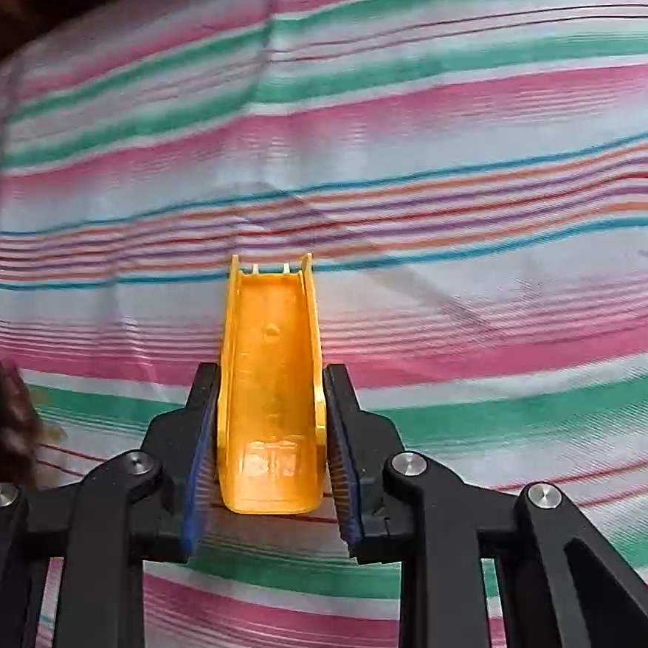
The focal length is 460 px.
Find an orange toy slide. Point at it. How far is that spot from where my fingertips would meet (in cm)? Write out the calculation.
Where the fingertips would meet: pixel (273, 382), depth ~ 12.9 cm
Orange toy slide: pixel (270, 445), depth ~ 10.6 cm
Forward = object depth - fingertip depth = 10.6 - 12.9 = -2.3 cm
Right of the fingertips ~ -0.1 cm
Down from the fingertips ~ 1.0 cm
Total distance = sqrt(forward**2 + right**2 + down**2) = sqrt((-2.3)**2 + (-0.1)**2 + 1.0**2) = 2.5 cm
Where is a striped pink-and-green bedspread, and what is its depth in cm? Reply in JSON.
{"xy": [549, 102], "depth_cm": 13.6}
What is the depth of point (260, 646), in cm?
10.0
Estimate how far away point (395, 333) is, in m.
0.130
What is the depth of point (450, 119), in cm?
15.0
